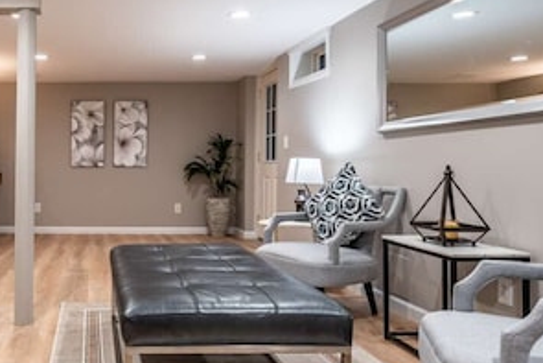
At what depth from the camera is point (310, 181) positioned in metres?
4.47

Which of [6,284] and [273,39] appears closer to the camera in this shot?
[6,284]

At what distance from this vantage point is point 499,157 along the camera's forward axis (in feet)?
9.52

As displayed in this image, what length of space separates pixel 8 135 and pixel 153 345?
20.1ft

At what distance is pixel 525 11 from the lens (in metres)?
2.76

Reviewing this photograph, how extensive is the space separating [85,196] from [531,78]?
5.89 m

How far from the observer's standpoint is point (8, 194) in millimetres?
6923

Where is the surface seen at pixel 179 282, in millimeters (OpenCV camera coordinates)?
(-385, 414, 2177)

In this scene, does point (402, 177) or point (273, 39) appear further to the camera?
point (273, 39)

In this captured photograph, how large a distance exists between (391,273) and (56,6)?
3001 millimetres

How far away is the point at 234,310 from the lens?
1838 mm

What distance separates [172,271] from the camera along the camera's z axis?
94.6 inches

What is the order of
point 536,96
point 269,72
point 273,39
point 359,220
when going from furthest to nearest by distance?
1. point 269,72
2. point 273,39
3. point 359,220
4. point 536,96

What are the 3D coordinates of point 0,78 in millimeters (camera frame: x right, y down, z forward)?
(-3511, -1344, 6582)

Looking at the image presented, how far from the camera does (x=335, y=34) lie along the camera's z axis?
459 cm

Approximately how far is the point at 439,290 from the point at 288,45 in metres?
2.94

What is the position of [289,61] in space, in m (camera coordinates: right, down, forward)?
(0.14, -1.20, 5.62)

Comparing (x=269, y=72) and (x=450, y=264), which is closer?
(x=450, y=264)

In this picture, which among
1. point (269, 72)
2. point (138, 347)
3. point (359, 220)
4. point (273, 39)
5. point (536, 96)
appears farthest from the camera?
point (269, 72)

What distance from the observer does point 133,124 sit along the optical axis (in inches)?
288

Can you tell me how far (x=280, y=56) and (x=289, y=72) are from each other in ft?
1.27

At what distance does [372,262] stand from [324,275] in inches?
13.2

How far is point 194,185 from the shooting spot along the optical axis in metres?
7.59
